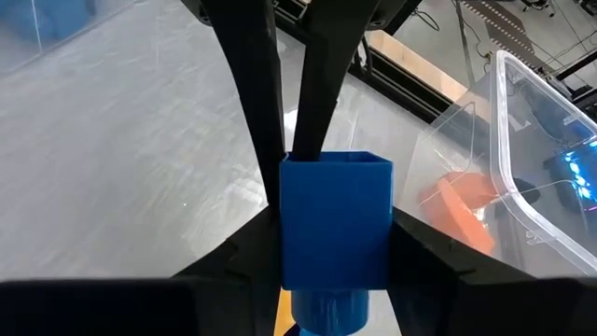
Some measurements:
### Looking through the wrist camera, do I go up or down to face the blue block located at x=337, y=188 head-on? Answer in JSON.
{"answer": "up"}

